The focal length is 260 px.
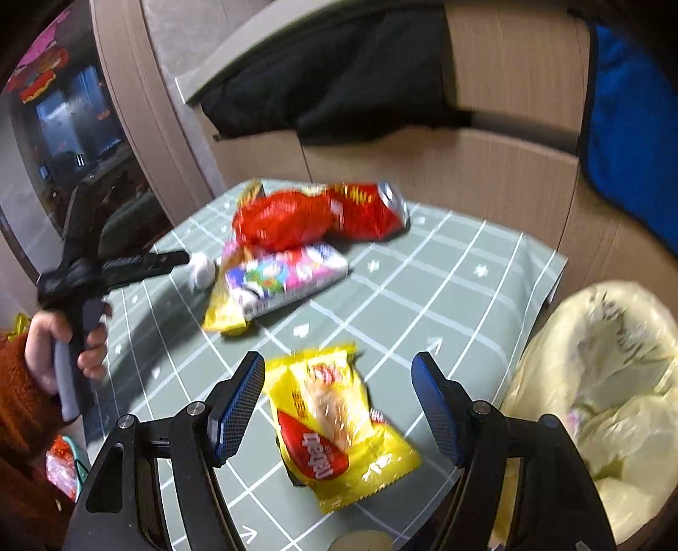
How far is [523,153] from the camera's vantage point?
193 millimetres

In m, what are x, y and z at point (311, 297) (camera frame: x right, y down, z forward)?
(-0.025, 0.010, 0.250)

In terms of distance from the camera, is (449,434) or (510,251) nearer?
(449,434)

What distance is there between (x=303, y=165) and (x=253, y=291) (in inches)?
13.76

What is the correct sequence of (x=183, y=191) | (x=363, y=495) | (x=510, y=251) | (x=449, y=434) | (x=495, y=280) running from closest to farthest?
(x=449, y=434), (x=363, y=495), (x=495, y=280), (x=510, y=251), (x=183, y=191)

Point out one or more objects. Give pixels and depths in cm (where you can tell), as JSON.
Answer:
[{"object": "trash bag", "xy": [606, 360]}, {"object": "pink packet", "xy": [288, 276], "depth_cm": 23.1}, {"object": "yellow snack packet", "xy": [335, 424], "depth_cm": 14.8}, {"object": "red bag", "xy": [288, 221], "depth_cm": 23.5}, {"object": "red chip packet", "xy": [365, 212], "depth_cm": 28.7}, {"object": "desk", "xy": [445, 288], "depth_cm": 22.3}]

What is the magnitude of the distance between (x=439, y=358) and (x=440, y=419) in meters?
0.109

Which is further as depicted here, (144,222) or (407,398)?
(144,222)

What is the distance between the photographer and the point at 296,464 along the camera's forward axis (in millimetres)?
124

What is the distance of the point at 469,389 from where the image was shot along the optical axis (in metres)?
0.155

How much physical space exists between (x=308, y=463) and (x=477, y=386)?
123 mm

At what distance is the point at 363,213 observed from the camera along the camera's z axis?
28.8 centimetres

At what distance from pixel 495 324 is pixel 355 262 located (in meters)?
0.154

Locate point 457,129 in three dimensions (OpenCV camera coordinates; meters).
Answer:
(0.135, -0.178, 0.233)

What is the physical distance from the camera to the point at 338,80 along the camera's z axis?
26.7cm

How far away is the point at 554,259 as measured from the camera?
22.5cm

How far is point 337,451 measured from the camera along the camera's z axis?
0.438 ft

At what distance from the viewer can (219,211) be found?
18.71 inches
